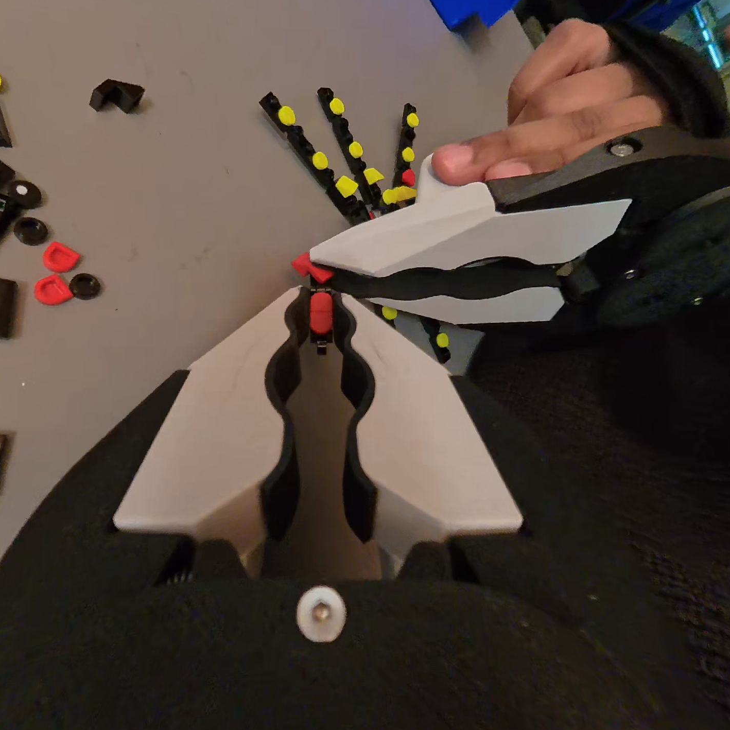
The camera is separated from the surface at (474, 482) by 0.074 m.
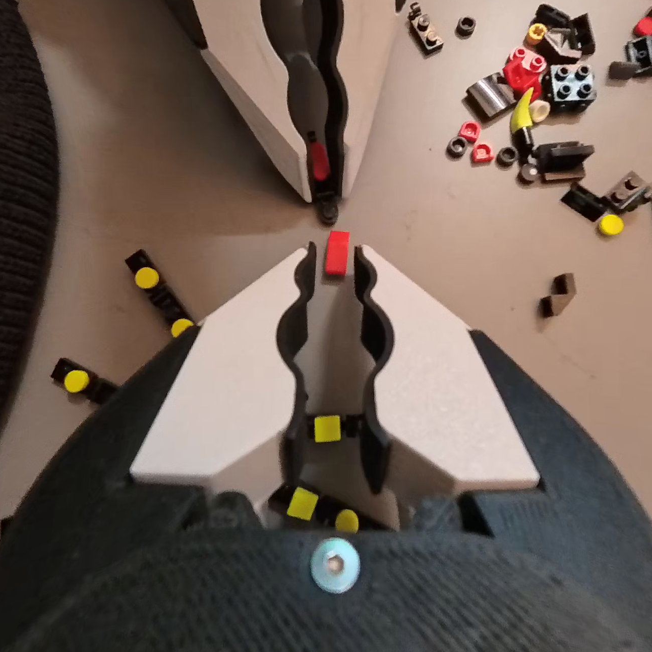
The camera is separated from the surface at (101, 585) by 0.053 m.
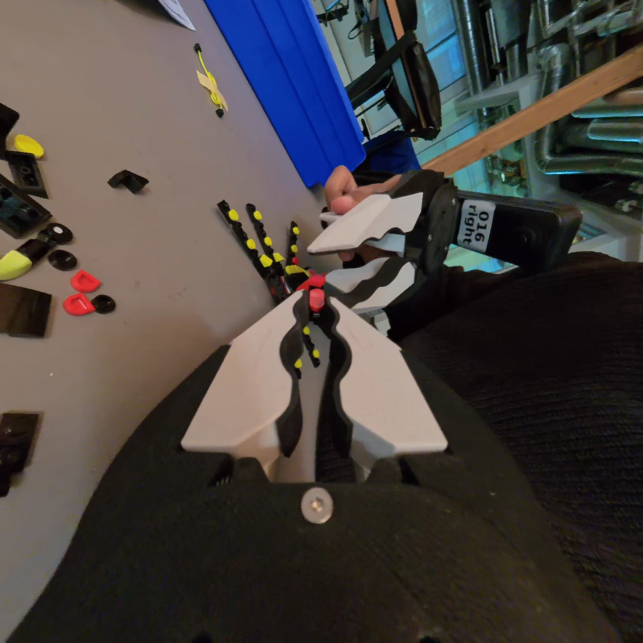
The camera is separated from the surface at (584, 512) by 0.148 m.
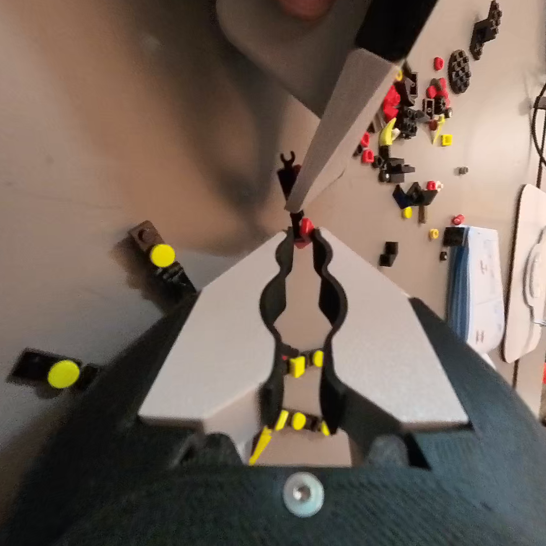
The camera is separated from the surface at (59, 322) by 0.118 m.
